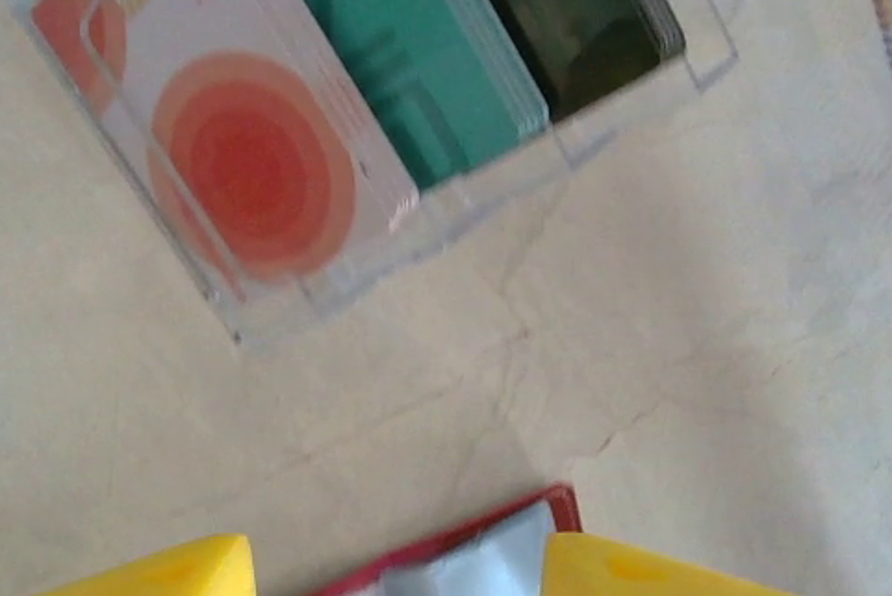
Query: If the image is cropped to the columns between its left edge and the teal card at x=403, y=36's center, is the white-red card at x=236, y=129's center inside the crop?
Result: Yes
Query: Turned a quarter turn clockwise, would the white-red card at x=236, y=129 sit above the teal card at x=403, y=36 in the picture?
Result: Yes
Query: If someone viewed this photo upside down, would the white-red card at x=236, y=129 look lower than the teal card at x=403, y=36 to them?
Result: No
